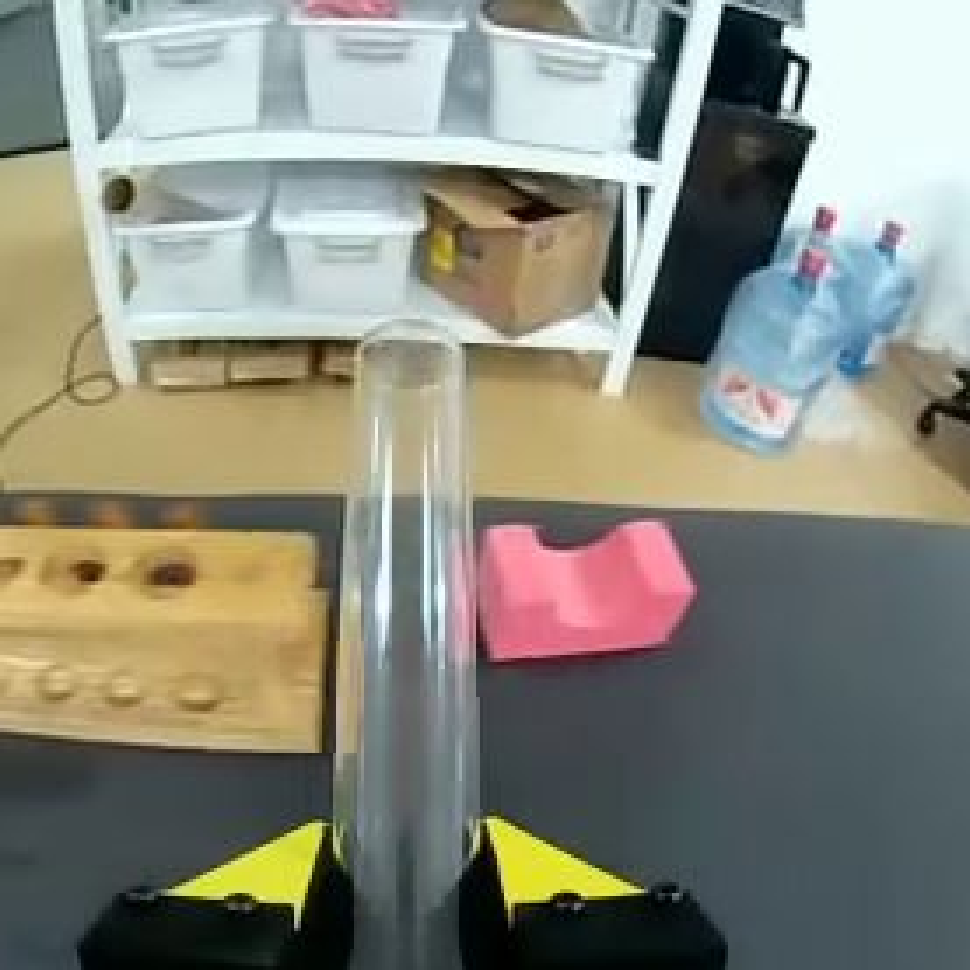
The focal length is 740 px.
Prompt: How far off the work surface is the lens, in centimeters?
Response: The camera is at 25.7 cm.

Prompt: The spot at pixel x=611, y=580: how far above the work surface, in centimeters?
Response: Its height is 3.1 cm.

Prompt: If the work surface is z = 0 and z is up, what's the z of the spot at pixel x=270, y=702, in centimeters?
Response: Its height is 1.8 cm.

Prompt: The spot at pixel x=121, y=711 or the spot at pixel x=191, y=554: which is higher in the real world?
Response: The spot at pixel x=191, y=554 is higher.

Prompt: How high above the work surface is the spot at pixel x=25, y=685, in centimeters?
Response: Its height is 1.7 cm.

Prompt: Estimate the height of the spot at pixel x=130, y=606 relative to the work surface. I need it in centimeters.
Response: It's 8.6 cm up.

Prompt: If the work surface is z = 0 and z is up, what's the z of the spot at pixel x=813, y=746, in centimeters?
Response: It's 0.0 cm up.

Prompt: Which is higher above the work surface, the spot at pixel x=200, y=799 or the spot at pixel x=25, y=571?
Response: The spot at pixel x=25, y=571 is higher.

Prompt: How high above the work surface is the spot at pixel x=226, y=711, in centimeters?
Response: Its height is 1.6 cm.

